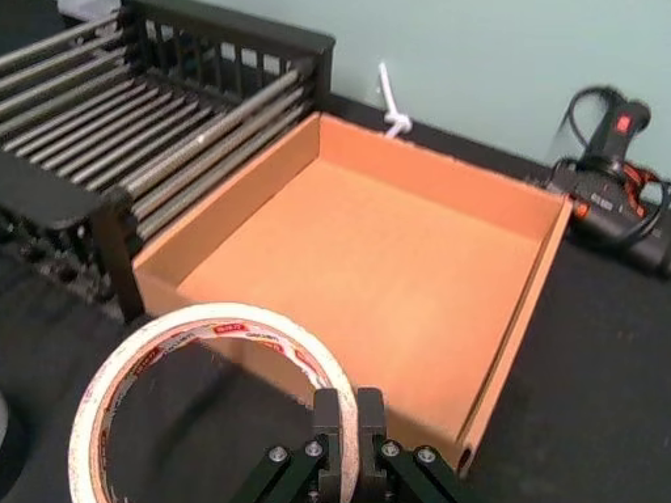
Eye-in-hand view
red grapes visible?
No.
Which of the point at (350, 233) and the point at (321, 161) is at the front, depth-wise? Answer in a sentence.
The closer one is the point at (350, 233).
Kindly provide the distance between the point at (222, 98) and the point at (176, 67). Tell me briefly.
Roughly 69 mm in a straight line.
Is it the point at (230, 174) or the thin white tape at pixel (215, 409) that's farther from the camera? Tell me briefly.
the point at (230, 174)
